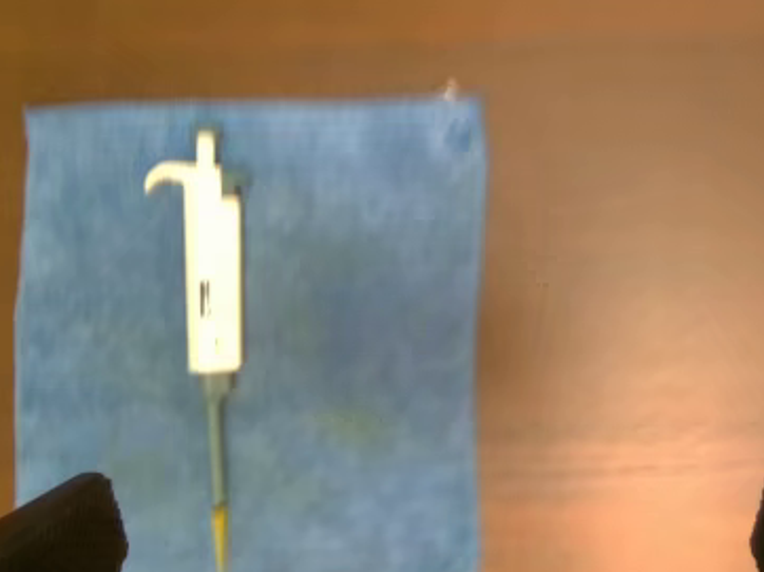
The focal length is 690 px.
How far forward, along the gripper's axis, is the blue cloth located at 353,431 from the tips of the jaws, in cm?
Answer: About 24.0 cm, forward only.
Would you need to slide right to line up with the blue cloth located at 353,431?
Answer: No
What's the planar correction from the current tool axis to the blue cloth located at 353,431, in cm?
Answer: Move the gripper 5.5 cm to the left and 19.2 cm down.
